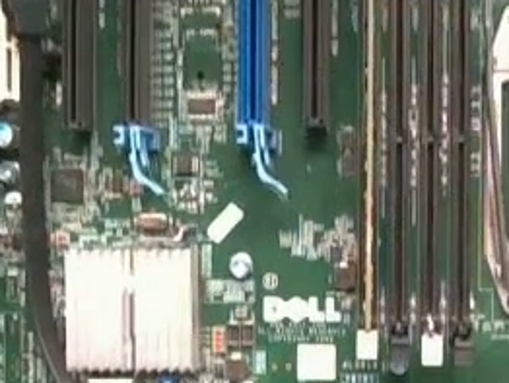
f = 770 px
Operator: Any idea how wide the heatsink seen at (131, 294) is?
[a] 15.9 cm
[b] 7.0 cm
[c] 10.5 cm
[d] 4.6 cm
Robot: d
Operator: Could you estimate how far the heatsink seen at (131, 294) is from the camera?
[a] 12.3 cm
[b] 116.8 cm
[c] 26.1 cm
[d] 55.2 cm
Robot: c
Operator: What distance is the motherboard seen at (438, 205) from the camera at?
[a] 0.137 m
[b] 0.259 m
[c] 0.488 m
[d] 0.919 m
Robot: b
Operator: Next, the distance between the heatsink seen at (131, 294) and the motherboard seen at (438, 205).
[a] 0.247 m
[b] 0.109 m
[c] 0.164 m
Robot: b
